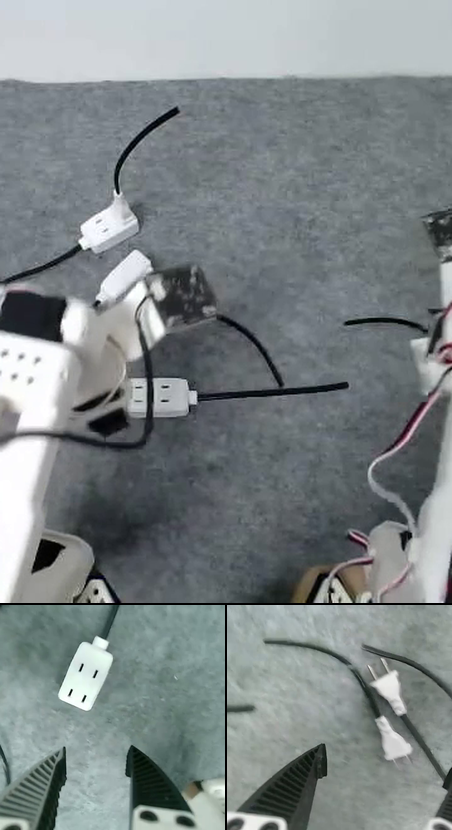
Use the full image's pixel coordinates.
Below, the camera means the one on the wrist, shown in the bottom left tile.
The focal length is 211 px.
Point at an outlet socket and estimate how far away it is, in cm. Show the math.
Pixel: (85, 682)
Endpoints: (73, 705), (102, 638)
Apparent size = √((102 − 73)² + (705 − 638)²) = 73 px
Actual size ≈ 5.8 cm
Depth = focal length × actual size / apparent size = 211 × 5.8 / 73 = 16.8 cm
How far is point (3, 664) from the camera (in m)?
0.191
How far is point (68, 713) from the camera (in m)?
0.199
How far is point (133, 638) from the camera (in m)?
0.177
